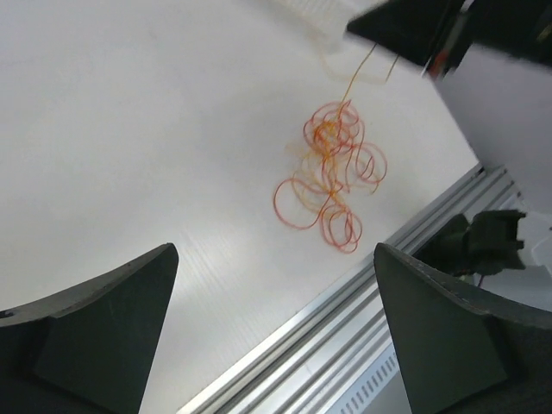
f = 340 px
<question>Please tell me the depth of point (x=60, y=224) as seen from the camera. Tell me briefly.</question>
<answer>Maybe 38.5cm.</answer>
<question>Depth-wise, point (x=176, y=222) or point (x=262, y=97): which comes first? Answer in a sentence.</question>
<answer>Point (x=176, y=222) is in front.</answer>
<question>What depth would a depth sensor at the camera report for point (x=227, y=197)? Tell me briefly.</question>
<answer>Looks like 46.9cm.</answer>
